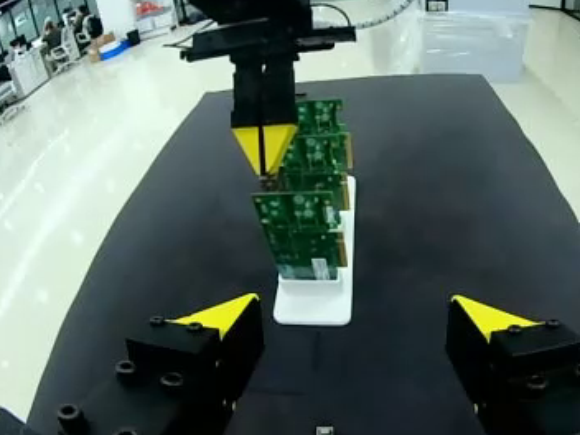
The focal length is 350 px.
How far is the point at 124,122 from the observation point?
2.82 meters

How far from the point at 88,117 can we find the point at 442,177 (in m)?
3.77

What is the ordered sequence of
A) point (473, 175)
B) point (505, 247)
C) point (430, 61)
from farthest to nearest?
point (430, 61)
point (473, 175)
point (505, 247)

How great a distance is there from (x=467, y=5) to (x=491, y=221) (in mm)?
2120

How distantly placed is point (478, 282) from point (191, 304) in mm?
323

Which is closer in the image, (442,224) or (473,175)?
(442,224)

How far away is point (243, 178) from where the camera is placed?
1.793 feet

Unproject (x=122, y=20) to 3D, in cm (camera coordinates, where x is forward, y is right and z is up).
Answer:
(484.3, -312.0, 319.2)

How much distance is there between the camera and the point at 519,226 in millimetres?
364

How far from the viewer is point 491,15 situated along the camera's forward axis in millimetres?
1727

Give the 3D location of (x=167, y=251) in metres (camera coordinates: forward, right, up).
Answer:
(0.462, -0.172, -0.050)

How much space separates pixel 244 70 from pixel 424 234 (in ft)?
0.92

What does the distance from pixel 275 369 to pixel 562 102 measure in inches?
104.78

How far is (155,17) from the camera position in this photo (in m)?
4.99

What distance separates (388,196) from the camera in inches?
17.91

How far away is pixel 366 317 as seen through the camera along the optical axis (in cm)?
33.7

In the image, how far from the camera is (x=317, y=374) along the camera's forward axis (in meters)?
0.30

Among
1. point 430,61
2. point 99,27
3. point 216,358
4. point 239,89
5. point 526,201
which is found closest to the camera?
point 216,358

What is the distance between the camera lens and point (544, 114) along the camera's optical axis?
177.9 cm

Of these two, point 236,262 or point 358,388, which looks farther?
point 236,262

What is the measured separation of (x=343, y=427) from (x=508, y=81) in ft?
8.59

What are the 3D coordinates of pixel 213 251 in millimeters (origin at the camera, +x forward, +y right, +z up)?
(446, -101, -45)

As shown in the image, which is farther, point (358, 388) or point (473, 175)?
point (473, 175)
